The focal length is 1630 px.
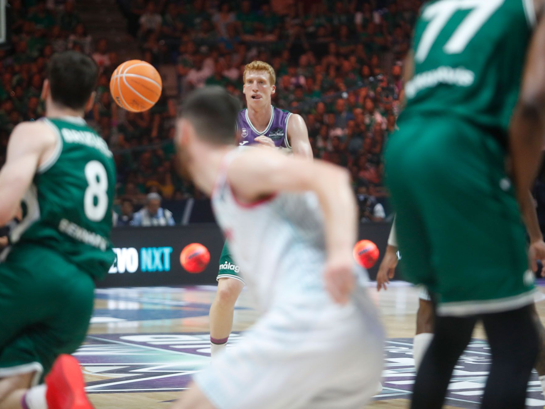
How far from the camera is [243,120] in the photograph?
12.1m

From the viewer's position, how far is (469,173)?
4664mm

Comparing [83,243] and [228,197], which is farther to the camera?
[83,243]

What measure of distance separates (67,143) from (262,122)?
5824 mm

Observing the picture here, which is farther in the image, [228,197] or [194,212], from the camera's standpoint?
[194,212]

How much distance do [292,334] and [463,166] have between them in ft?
2.28

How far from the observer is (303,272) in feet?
15.4

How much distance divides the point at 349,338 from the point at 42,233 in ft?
6.20

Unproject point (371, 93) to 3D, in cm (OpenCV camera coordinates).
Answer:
(195, -220, 3214)

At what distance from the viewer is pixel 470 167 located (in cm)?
468

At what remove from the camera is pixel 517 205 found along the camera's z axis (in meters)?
4.82

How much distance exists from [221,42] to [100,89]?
4446 mm

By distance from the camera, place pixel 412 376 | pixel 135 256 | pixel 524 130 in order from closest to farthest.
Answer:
pixel 524 130 < pixel 412 376 < pixel 135 256

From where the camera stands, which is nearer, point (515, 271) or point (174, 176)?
point (515, 271)

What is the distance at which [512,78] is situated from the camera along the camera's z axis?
16.0ft

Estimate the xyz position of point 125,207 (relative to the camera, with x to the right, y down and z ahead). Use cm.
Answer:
(-246, 5, 2722)

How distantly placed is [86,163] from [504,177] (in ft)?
6.89

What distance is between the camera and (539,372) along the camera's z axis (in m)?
8.37

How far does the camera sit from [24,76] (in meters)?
31.8

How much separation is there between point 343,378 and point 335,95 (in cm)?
2738

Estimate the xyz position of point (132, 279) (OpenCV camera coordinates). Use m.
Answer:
(-2.22, 1.19, 25.78)

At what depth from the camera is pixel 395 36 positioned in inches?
1481

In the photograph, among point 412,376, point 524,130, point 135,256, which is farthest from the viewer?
point 135,256
